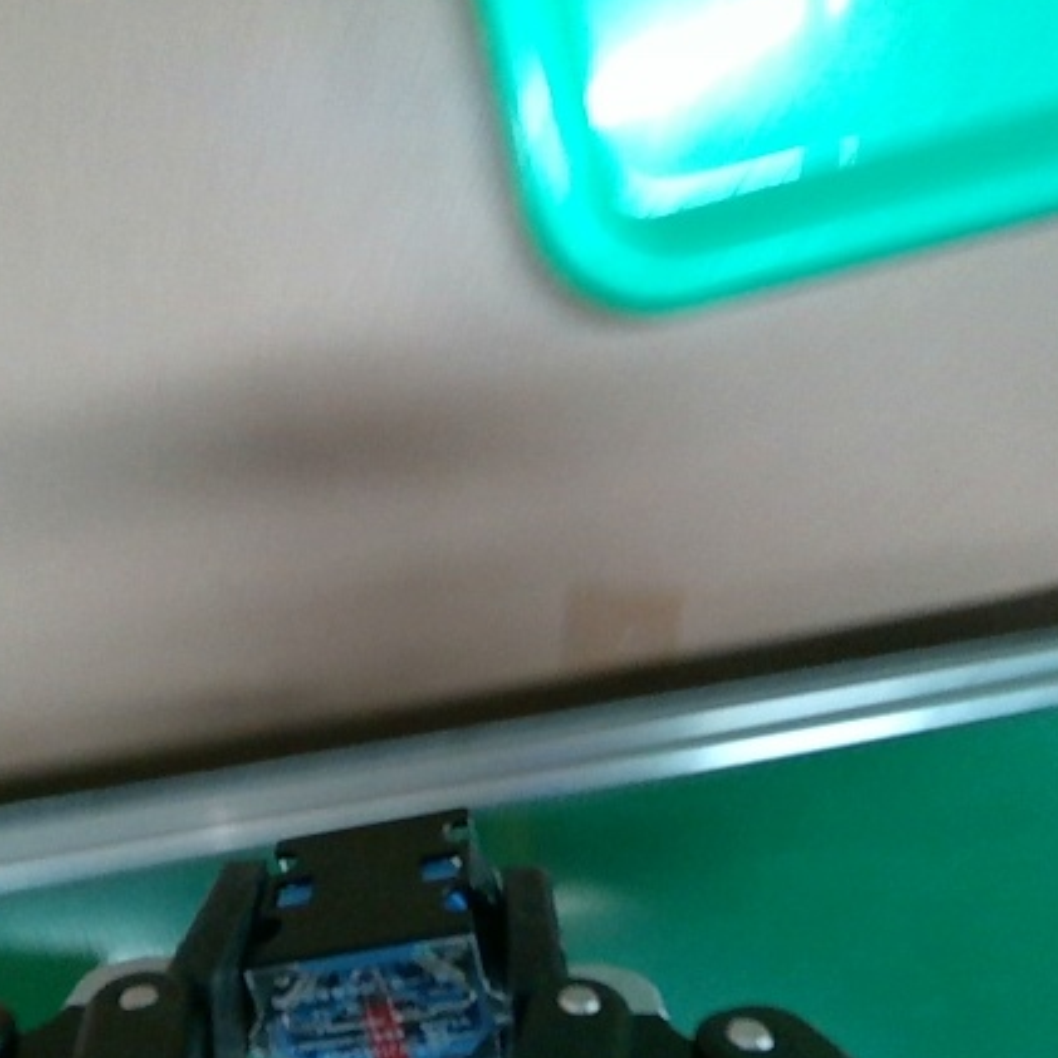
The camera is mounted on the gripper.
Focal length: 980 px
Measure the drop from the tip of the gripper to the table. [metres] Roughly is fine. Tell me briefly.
The tips are 0.09 m up.

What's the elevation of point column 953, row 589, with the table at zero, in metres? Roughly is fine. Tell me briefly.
Its height is 0.00 m.

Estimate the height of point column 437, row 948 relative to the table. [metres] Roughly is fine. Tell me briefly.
It's 0.12 m up.

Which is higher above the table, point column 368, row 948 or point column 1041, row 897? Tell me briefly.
Point column 368, row 948 is higher.

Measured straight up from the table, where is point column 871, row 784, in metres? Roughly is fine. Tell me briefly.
It's 0.06 m up.

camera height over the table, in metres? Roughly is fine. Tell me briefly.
It's 0.23 m up.

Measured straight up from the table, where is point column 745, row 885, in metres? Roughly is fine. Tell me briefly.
It's 0.06 m up.

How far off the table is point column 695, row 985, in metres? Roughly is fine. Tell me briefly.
It's 0.06 m up.

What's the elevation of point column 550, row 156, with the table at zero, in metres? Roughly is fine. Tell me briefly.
Its height is 0.02 m.

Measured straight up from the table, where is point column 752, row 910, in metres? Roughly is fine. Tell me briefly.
Its height is 0.06 m.

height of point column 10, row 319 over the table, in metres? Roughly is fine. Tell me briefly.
Its height is 0.00 m.

